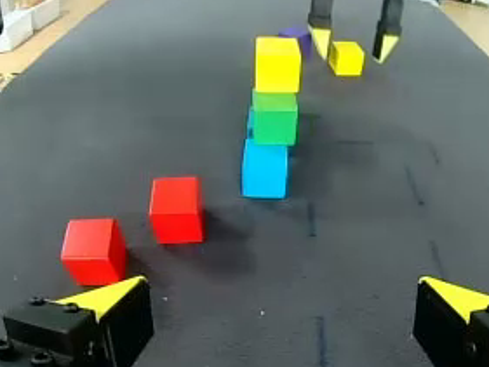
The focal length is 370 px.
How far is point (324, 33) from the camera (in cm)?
38.9
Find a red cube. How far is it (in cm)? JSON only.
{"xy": [174, 197], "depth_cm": 21.4}
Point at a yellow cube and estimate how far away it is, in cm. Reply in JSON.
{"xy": [275, 53], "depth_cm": 23.9}
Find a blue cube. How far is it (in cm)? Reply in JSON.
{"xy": [263, 159], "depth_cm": 24.7}
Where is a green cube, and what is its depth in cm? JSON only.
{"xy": [275, 110], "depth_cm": 24.1}
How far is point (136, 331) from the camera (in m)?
0.090
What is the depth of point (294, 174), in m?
0.281
